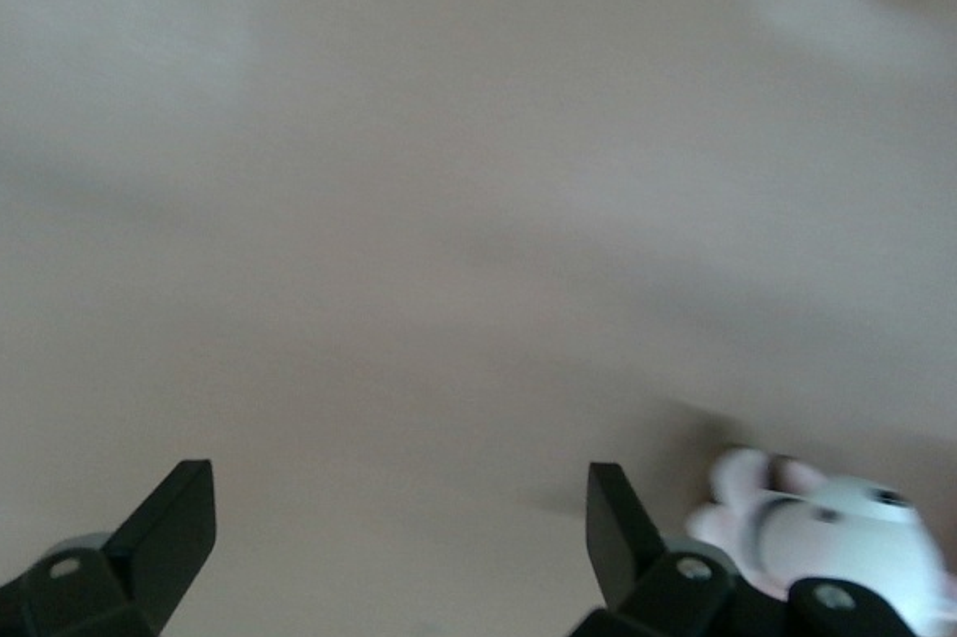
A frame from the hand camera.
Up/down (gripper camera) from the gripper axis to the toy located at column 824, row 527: down
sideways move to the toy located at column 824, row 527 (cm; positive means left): -26.5
